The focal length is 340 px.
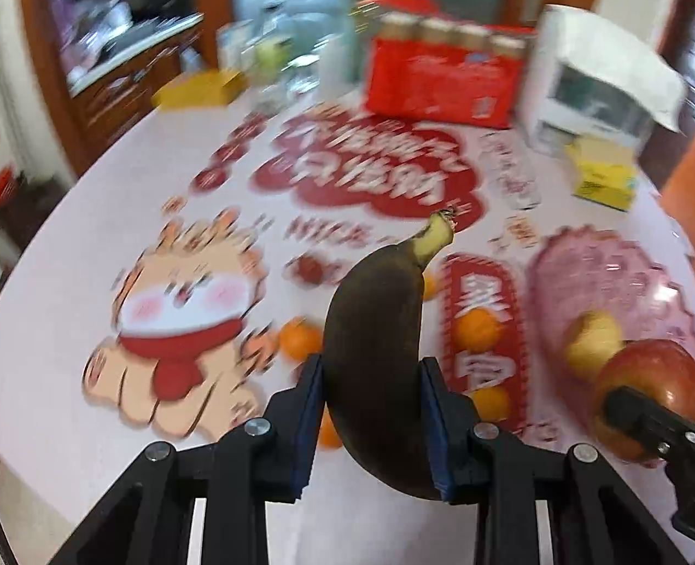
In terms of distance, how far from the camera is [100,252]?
36.5cm

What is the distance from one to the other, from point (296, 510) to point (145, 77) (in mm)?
1842

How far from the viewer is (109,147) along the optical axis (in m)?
1.15

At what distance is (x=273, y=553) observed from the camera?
0.640ft

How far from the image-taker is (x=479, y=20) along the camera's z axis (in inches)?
20.27

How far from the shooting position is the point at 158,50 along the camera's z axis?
122.2cm

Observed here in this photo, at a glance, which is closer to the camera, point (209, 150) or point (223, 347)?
point (223, 347)

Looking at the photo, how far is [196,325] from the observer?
1.024 feet

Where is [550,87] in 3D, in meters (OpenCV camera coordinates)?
(0.339, -0.332, 0.422)

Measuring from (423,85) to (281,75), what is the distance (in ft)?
0.93

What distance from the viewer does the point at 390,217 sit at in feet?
1.32

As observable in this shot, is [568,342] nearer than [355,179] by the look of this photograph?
Yes

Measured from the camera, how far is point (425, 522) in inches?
8.35

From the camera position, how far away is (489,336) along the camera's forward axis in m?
0.28

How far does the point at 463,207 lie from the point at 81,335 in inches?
19.97

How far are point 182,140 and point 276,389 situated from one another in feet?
1.59

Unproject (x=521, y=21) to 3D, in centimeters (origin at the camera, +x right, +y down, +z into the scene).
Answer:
(35.3, -54.8, 46.9)

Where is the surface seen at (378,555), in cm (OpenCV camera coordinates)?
(2.1, 21.2, 19.6)

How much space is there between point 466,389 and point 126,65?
1.77 metres

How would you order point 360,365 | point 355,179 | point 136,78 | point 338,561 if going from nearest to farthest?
point 360,365 < point 338,561 < point 355,179 < point 136,78

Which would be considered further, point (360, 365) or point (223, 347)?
point (223, 347)

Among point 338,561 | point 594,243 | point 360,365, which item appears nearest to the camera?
point 360,365

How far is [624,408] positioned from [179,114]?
799 millimetres
